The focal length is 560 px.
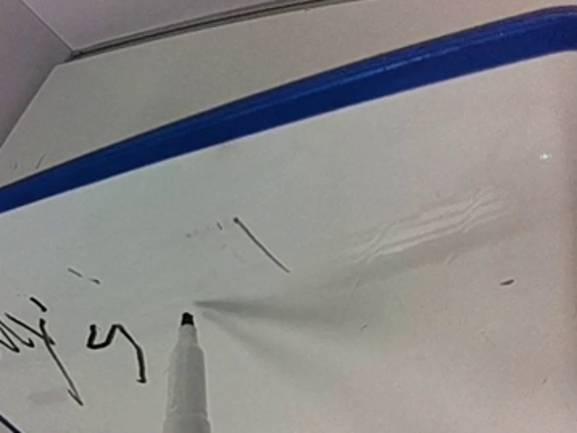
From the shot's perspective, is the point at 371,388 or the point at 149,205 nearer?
the point at 149,205

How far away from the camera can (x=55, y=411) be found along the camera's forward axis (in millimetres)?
228

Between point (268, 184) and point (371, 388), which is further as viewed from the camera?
point (371, 388)

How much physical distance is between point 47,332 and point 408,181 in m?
0.137

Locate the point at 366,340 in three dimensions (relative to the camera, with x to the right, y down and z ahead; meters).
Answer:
(0.020, 0.031, 0.139)

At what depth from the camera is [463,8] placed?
0.432 meters

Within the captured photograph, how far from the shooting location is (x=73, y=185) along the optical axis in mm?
125

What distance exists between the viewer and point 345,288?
12.8cm

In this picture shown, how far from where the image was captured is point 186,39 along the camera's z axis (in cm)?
63.2

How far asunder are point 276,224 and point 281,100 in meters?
0.030

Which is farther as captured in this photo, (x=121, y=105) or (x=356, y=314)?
(x=121, y=105)

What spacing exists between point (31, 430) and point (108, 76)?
20.90 inches

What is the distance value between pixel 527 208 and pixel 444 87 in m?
0.031

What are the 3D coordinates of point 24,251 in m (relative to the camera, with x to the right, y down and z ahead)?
(-0.076, 0.010, 0.148)

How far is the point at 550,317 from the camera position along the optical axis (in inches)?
4.72

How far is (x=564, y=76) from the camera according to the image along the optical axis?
84 millimetres

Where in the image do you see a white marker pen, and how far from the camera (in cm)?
(187, 424), 10.4 cm

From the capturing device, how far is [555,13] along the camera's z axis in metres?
0.079
